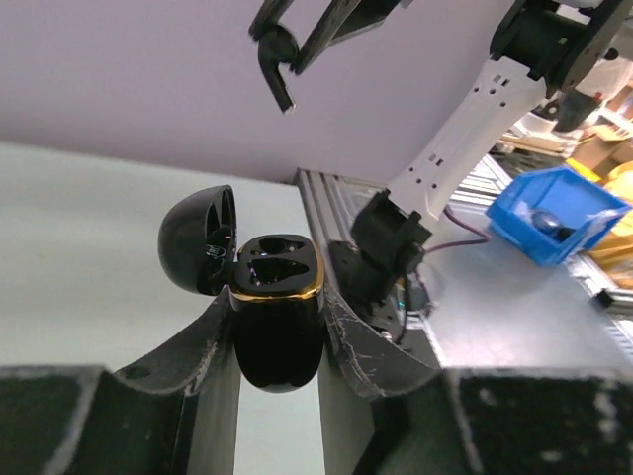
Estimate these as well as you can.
distance from point column 609, row 293 to point column 22, row 69? In m, please. Answer in JSON.
Answer:
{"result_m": 1.015}
Need to know the nearer one: point column 609, row 293 or point column 134, row 21. Answer in JSON.
Answer:
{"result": "point column 134, row 21"}
Find the depth of point column 405, row 27. In m, please. Answer in JSON.
Answer:
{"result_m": 0.682}
So how far is point column 134, row 21 from point column 197, row 454? In m, please. Answer in JSON.
Answer:
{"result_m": 0.683}
depth of point column 258, row 86
In m, please. Answer in JSON.
Answer:
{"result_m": 0.697}
If I'm looking through this camera, how far away is point column 561, row 343? In m, please. Answer in JSON.
Answer:
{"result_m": 0.646}
